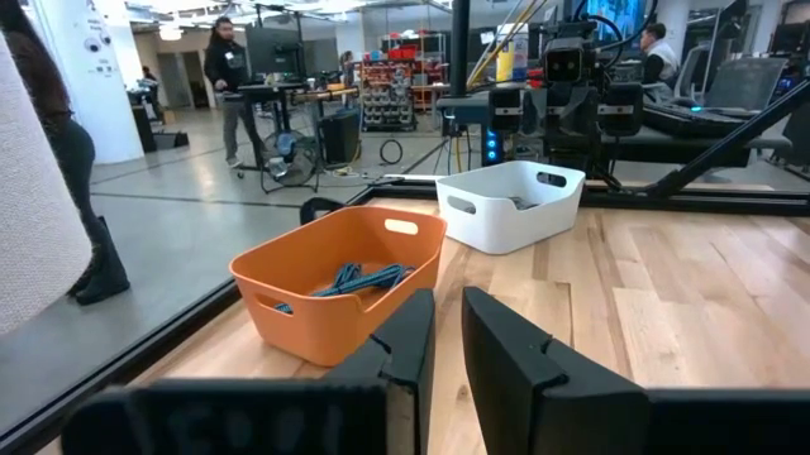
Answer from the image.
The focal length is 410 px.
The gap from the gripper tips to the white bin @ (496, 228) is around thirty-eight centimetres.
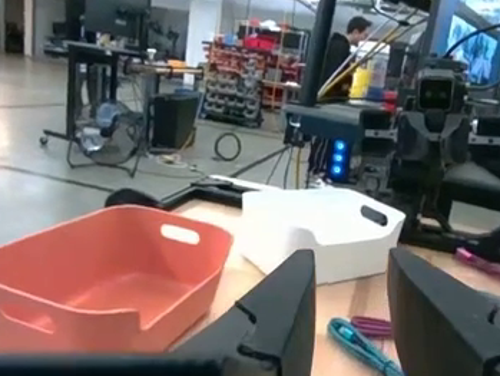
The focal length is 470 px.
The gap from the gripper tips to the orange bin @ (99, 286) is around thirty-nine centimetres.
